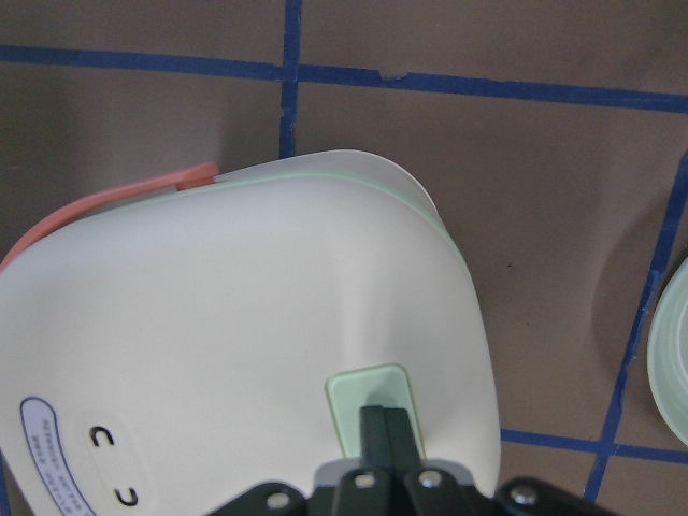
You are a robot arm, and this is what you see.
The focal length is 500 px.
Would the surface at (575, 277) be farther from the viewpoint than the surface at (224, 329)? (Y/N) Y.
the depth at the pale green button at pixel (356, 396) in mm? ~155 millimetres.
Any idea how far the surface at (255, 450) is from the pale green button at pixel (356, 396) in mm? ~40 millimetres.
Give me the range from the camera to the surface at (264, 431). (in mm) ~161 millimetres.
